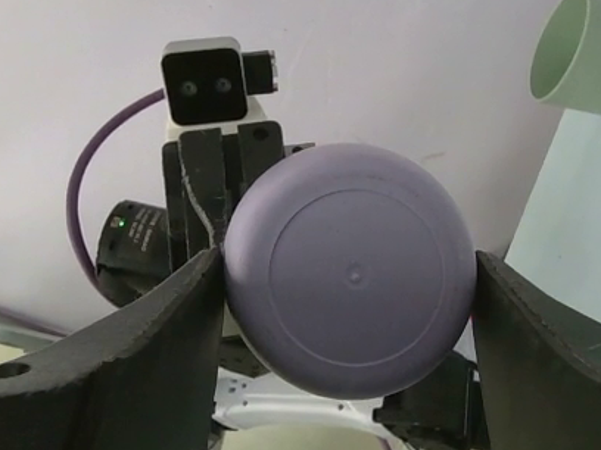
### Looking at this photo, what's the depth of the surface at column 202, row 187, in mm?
271 millimeters

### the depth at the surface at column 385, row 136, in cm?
74.8 centimeters

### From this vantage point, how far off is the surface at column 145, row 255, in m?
0.359 meters

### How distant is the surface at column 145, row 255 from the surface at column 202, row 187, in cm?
10.6 centimeters

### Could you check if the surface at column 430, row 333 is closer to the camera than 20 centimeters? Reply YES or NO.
YES

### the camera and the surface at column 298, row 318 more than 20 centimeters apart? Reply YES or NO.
NO

